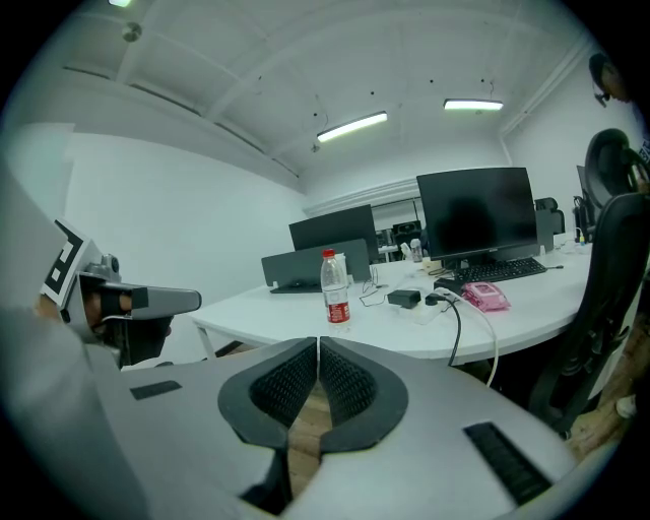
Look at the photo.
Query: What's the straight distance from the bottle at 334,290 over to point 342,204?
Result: Roughly 3.34 m.
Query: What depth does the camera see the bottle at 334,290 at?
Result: Roughly 0.38 m.
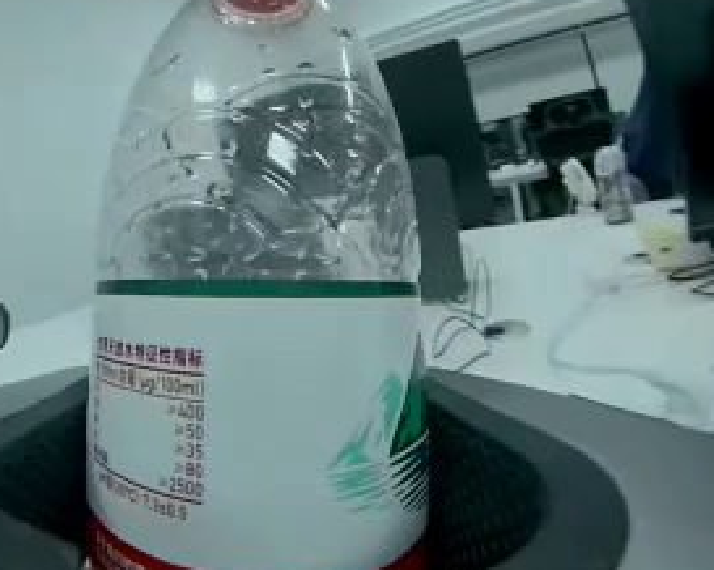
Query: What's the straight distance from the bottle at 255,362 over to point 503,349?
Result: Roughly 0.51 m.
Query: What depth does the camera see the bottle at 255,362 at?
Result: Roughly 0.06 m.
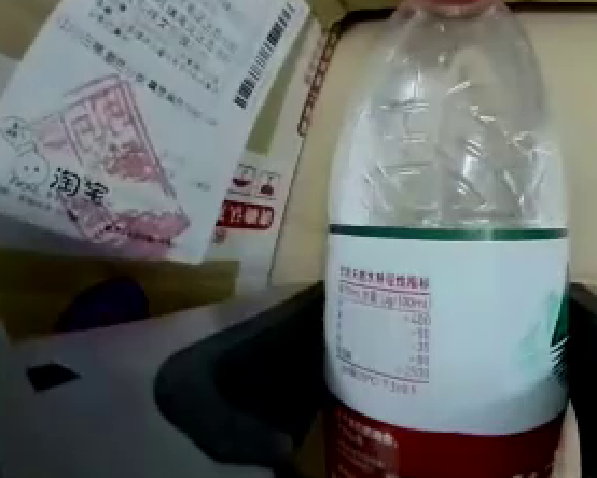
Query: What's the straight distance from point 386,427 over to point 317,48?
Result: Roughly 0.14 m.
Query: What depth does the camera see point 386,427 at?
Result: Roughly 0.07 m.
